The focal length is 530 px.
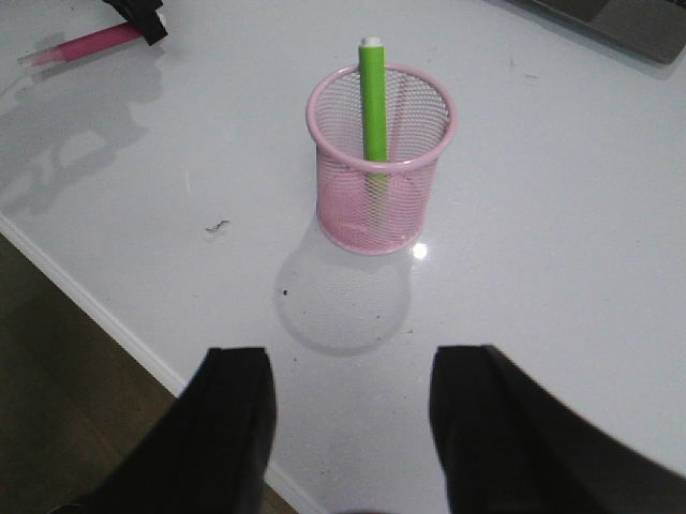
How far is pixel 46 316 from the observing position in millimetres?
1140

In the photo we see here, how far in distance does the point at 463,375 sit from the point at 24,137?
0.448 metres

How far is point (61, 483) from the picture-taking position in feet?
3.243

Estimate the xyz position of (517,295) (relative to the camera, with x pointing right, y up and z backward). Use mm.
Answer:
(122, -35, -363)

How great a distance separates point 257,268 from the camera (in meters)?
0.371

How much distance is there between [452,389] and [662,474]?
0.035 m

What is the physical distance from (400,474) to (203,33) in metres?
0.426

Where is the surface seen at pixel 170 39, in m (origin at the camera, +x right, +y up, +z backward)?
(-0.160, 0.195, -0.504)

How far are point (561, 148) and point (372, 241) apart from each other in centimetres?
19.2

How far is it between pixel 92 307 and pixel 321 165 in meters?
0.180

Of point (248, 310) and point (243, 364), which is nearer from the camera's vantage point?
point (243, 364)

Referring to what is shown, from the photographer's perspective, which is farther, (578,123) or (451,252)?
(578,123)

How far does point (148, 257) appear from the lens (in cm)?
37.5

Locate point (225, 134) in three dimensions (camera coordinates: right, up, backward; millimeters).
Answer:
(-95, 92, -439)

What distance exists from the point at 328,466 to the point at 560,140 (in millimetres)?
317

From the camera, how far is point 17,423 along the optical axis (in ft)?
3.429

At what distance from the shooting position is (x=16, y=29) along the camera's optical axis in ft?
1.664

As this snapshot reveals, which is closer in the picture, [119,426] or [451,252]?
[451,252]

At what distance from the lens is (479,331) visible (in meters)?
0.348

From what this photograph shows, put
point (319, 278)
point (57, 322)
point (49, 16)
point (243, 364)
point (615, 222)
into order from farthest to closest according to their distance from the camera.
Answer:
point (57, 322), point (49, 16), point (615, 222), point (319, 278), point (243, 364)

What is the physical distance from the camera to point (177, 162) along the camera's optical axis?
42.3 cm

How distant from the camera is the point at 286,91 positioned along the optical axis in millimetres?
468

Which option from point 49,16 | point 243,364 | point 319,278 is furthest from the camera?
point 49,16
